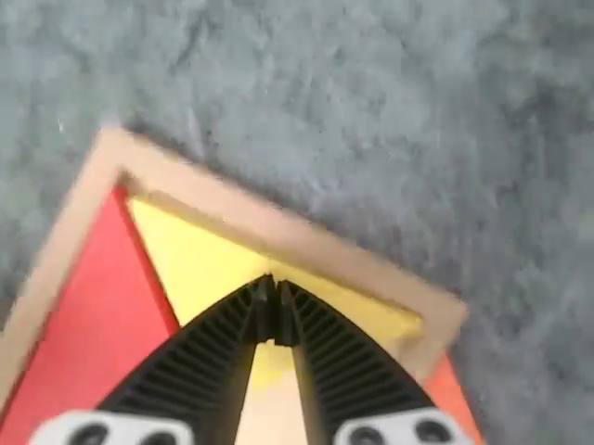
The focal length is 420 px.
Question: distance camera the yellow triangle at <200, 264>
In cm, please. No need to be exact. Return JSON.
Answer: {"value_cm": 13}

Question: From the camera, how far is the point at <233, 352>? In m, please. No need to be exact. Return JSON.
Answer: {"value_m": 0.10}

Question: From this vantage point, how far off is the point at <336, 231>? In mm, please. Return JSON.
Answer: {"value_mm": 134}

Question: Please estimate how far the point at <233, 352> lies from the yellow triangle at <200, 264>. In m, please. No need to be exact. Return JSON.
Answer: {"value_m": 0.04}

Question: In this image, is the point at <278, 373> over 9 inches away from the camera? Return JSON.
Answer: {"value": false}

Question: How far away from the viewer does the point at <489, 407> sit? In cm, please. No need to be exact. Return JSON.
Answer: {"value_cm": 14}

